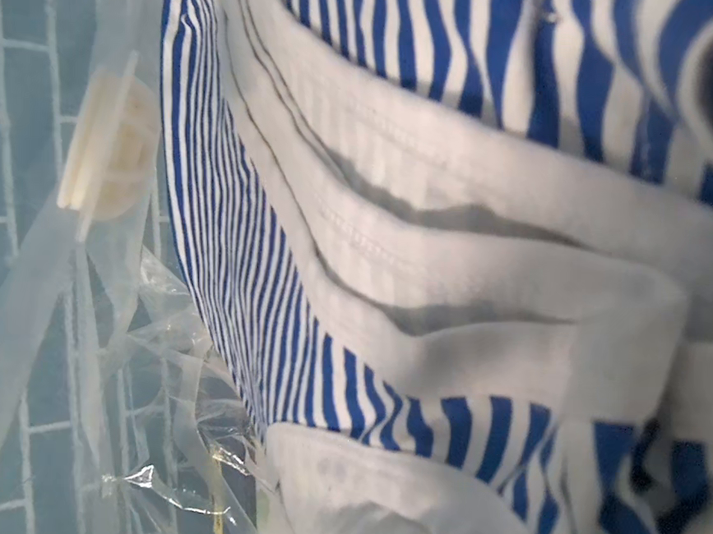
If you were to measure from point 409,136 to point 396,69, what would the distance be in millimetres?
11

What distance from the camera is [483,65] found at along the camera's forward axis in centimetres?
7.5

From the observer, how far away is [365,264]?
0.326 ft

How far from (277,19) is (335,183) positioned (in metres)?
0.040

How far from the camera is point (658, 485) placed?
68 mm

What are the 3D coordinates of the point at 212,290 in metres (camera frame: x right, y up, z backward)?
(-0.046, -0.007, -0.190)

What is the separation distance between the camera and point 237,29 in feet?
0.467

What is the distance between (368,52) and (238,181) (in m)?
0.067

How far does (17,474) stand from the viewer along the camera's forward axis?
1.848 feet

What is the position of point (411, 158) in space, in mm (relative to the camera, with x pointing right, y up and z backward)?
(10, 16, -89)

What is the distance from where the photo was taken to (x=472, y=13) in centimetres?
7.5

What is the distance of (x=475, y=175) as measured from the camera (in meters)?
0.079

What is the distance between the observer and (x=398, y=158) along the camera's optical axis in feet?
0.302

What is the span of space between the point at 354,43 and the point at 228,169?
0.071 m

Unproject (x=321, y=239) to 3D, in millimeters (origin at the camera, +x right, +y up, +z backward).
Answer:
(-6, 5, -112)

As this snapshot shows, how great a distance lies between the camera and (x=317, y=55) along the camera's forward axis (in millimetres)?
107
